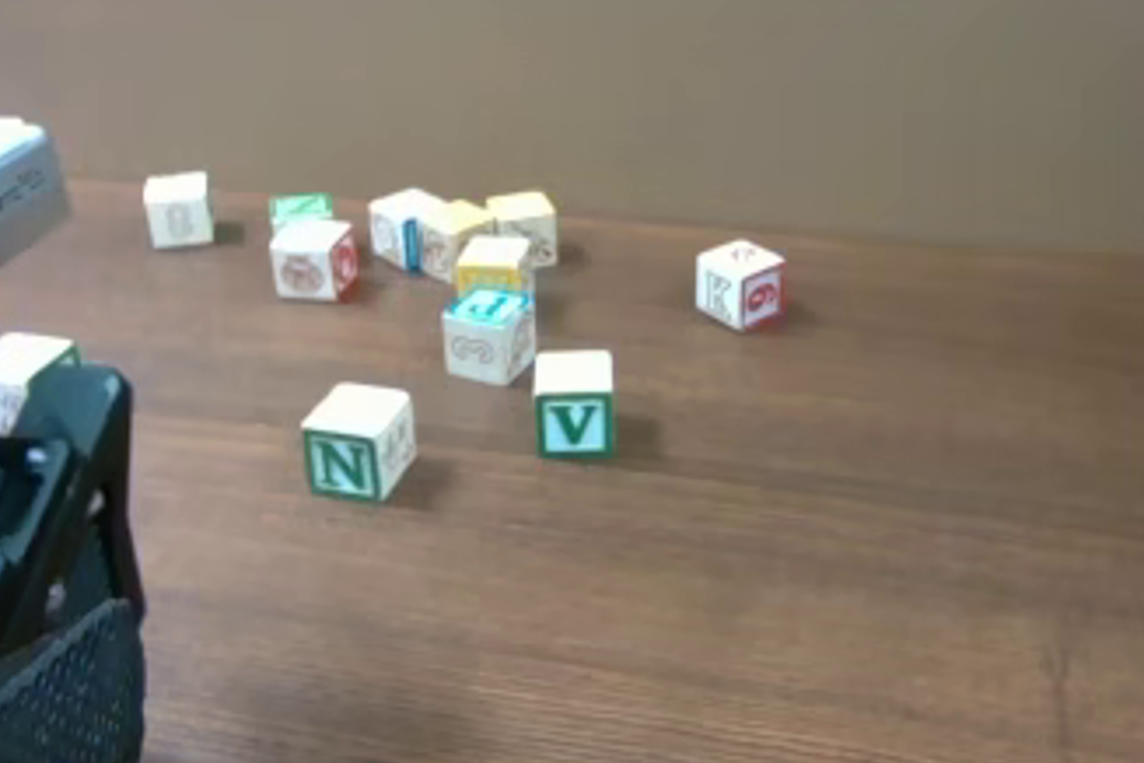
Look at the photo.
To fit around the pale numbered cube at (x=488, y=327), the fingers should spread 0.04m.
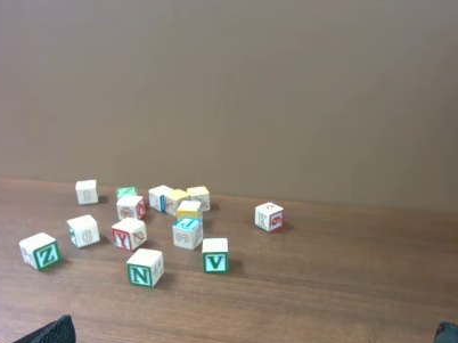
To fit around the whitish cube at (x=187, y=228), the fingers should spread 0.04m.
